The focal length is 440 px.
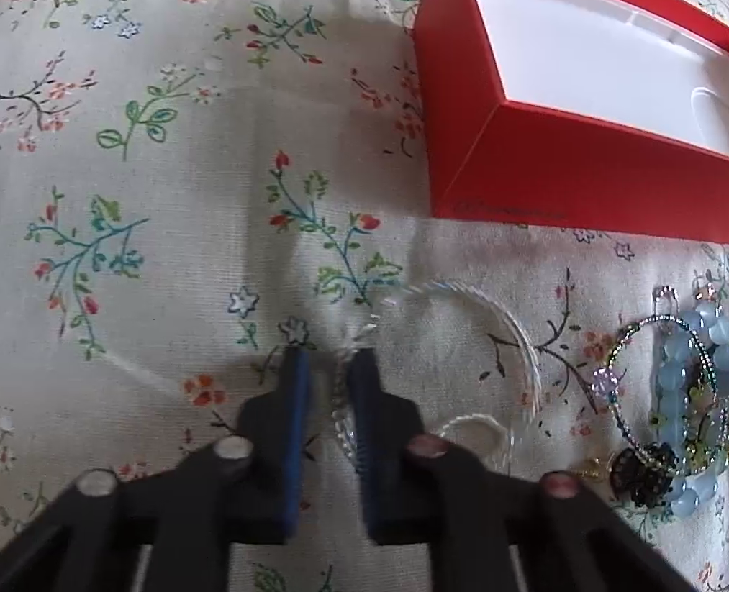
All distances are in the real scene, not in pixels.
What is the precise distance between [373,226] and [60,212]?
103mm

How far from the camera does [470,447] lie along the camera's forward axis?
12.3 centimetres

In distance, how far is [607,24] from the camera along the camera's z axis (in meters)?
0.13

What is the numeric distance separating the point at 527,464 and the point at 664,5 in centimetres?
19.5

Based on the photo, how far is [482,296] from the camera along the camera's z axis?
0.13 m

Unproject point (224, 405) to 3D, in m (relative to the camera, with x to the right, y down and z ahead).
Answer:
(-0.037, 0.030, 0.113)

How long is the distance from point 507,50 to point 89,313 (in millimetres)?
151

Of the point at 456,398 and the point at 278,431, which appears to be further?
the point at 456,398

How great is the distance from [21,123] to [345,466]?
0.17 m

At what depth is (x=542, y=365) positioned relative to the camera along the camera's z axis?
131mm

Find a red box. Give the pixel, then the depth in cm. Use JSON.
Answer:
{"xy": [497, 158], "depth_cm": 10.6}

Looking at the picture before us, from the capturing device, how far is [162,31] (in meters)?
0.14

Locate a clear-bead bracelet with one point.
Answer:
(518, 339)

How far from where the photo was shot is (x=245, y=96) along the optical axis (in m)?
0.13

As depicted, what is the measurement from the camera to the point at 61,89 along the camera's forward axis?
0.13 m

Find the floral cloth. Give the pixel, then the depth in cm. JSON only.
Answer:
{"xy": [57, 123], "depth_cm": 12.4}

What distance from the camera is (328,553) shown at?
0.11 m

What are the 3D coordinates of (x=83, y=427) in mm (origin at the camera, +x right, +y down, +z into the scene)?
(-79, 40, 104)

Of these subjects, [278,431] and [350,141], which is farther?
[350,141]

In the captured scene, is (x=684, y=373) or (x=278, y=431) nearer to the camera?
(x=278, y=431)
